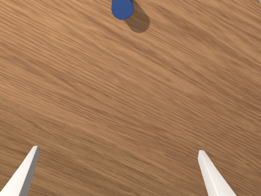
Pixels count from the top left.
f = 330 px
Operator: Estimate the distance between the camera and pixel (116, 157). Answer in inches. A rough figure will do. Don't use digits.
Robot: Fifty-four inches.
Operator: Next, the distance between pixel (63, 70) and the cylinder at (122, 5). Answer in inches. A rough figure will do. Don't use digits.
Robot: Six inches.
Operator: Please report the distance between the lens and pixel (11, 112). Answer in inches. A rough figure will do. Don't use digits.
Robot: Forty-nine inches.
Operator: depth of the cylinder at (122, 5)
Answer in inches. A rough figure will do. Don't use digits.
Robot: Seventeen inches.
